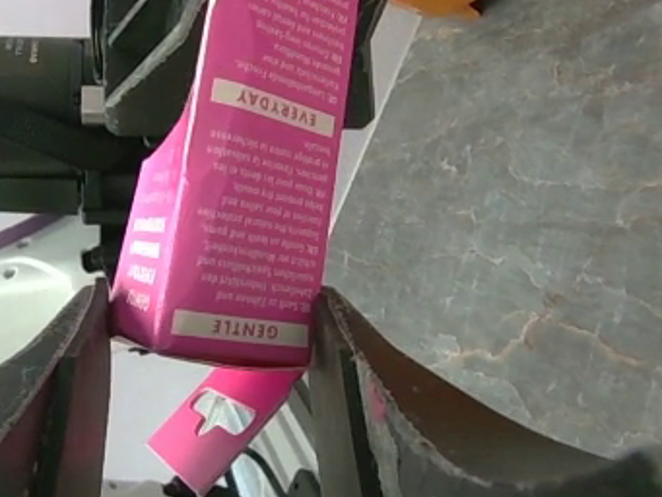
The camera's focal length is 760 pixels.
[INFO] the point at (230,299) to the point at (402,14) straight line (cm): 61
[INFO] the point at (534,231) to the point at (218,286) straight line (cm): 39
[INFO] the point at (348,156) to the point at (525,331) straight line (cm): 30
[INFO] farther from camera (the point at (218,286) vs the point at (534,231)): point at (534,231)
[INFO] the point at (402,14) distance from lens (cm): 68
